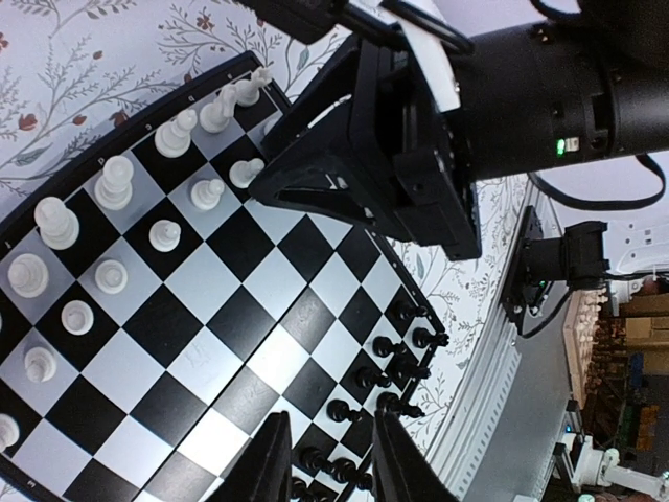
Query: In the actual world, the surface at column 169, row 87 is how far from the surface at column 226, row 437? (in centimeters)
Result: 20.9 centimeters
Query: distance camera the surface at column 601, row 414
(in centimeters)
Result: 237.4 centimeters
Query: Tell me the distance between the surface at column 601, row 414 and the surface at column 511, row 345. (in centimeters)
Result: 327.9 centimeters
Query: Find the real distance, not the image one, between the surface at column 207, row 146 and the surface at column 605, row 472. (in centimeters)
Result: 116.6 centimeters
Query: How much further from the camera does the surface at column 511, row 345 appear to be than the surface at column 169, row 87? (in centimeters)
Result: 24.2 centimeters
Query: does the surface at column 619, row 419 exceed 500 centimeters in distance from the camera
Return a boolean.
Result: false
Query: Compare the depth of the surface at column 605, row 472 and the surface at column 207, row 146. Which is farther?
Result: the surface at column 605, row 472
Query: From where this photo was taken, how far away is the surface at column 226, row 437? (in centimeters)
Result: 17.4 centimeters
